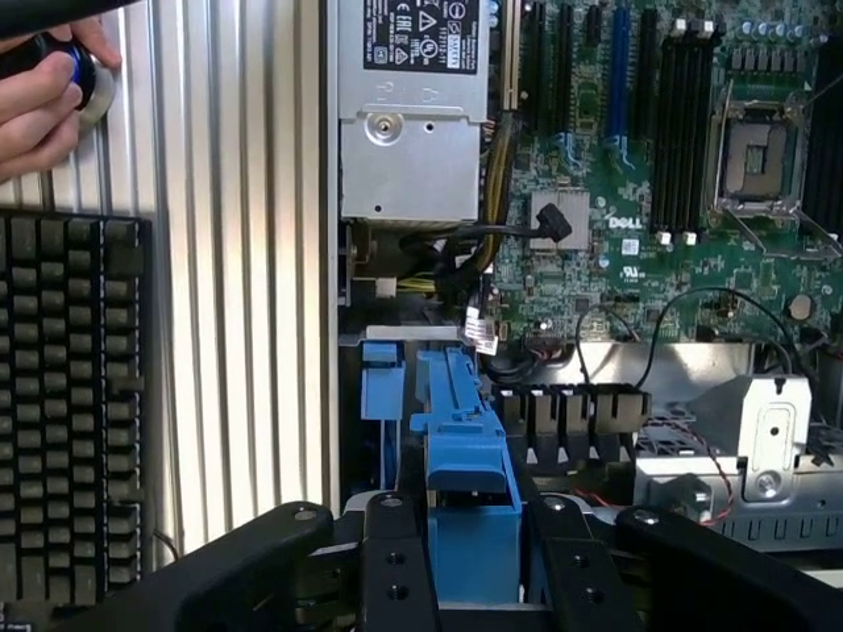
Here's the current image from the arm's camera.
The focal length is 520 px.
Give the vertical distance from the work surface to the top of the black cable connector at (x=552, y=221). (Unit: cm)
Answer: Its top is 8.5 cm up.
